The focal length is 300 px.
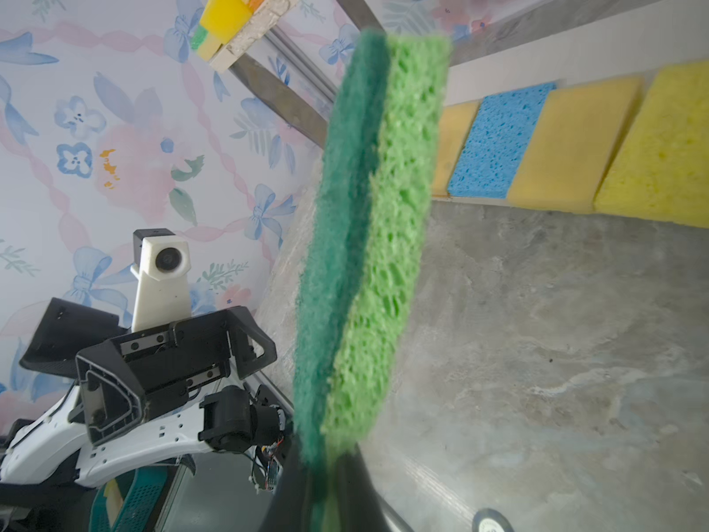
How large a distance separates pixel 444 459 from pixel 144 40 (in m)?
0.867

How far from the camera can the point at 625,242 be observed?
1.061 ft

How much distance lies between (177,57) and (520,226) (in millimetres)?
739

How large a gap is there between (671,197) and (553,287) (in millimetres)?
125

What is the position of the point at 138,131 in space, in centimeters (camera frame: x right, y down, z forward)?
(-45.3, -26.4, 57.9)

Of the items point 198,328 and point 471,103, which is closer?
point 198,328

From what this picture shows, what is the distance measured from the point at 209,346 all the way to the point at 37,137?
550mm

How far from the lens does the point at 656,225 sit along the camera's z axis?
313 millimetres

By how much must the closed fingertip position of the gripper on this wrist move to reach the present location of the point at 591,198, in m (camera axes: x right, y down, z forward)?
(0.211, -0.104, 0.183)

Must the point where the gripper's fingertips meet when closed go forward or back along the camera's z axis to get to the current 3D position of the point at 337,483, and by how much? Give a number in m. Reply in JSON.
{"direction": "back", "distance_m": 0.022}

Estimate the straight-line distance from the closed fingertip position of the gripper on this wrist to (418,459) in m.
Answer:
0.347

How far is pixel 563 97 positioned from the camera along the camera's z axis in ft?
1.051

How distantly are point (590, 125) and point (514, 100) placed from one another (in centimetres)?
9.4

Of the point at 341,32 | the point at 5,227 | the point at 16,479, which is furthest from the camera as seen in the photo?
the point at 341,32

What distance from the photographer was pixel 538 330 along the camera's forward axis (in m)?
0.345

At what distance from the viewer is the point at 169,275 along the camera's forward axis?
243mm

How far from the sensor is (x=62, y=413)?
1.060 feet

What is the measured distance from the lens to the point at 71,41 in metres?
0.493

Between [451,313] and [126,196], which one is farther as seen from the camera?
[126,196]

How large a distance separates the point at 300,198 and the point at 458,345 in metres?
0.628

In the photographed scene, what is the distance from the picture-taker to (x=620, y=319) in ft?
1.005

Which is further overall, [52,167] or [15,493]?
[52,167]

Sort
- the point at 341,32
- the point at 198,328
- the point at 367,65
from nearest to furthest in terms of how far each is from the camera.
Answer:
1. the point at 367,65
2. the point at 198,328
3. the point at 341,32

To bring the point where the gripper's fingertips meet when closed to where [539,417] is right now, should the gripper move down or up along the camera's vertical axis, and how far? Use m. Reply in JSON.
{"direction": "down", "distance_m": 0.092}

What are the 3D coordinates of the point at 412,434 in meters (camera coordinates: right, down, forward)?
(0.073, 0.204, 0.395)

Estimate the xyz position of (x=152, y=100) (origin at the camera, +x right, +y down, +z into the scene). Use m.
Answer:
(-0.430, -0.329, 0.591)

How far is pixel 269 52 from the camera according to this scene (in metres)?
0.749
